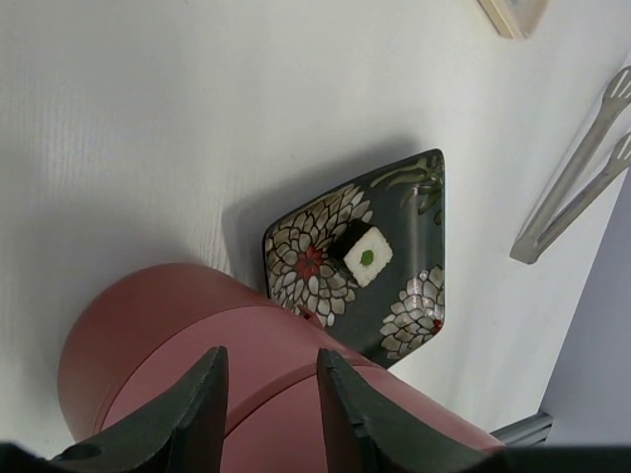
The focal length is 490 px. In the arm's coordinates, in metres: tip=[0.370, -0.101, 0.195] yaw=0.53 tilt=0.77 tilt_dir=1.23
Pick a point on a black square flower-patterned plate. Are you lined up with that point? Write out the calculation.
Black square flower-patterned plate: pixel (385, 320)
Spot straight below the gripper: (93, 226)
Error right in the picture: about 0.252 m
Error up in the picture: about -0.127 m
Picture right, in the arm's axes = (cos(yaw), sin(yaw)) = (cos(0.53), sin(0.53)) = (0.863, 0.506)
Picture up, in the arm's axes = (-sin(yaw), cos(yaw)) = (-0.506, 0.863)
Move = error right * picture right + error up * picture up = 0.252 * (0.863, 0.506) + (-0.127) * (-0.506, 0.863) = (0.282, 0.018) m
Target = tip + move = (0.370, -0.101) + (0.282, 0.018) = (0.652, -0.083) m
Length of the move = sqrt(0.282^2 + 0.018^2) = 0.283 m
Lined up (within 0.02 m)? 0.283 >= 0.02, so no
